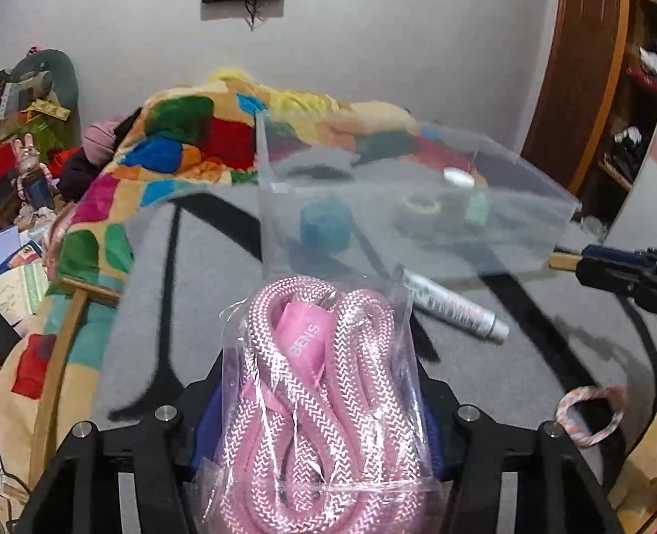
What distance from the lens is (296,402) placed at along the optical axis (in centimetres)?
8.5

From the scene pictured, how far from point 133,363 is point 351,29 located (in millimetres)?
1800

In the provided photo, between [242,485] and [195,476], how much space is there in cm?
1.3

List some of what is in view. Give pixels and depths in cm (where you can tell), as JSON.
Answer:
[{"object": "blue roll", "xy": [325, 223], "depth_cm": 15.6}, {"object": "bin", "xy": [541, 213], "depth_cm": 18.8}, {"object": "braided pink ring", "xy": [591, 414]}]

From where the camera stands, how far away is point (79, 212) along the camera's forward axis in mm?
387

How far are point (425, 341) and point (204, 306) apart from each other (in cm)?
13.2

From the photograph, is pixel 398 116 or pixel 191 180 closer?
pixel 191 180

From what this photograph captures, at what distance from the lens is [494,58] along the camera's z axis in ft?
4.998

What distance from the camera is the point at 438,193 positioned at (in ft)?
0.517

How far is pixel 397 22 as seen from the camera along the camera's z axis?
1.297 m

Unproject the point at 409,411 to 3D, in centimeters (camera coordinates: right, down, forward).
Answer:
(2.4, 4.3, 8.2)

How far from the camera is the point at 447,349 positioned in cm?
16.5

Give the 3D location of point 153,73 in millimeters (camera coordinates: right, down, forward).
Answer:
(-904, -1025, 1172)

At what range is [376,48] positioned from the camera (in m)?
1.404

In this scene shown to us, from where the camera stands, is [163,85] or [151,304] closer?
[151,304]

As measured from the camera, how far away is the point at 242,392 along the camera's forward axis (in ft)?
0.289

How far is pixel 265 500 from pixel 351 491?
0.074ft

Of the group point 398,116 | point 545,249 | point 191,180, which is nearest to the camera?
point 545,249
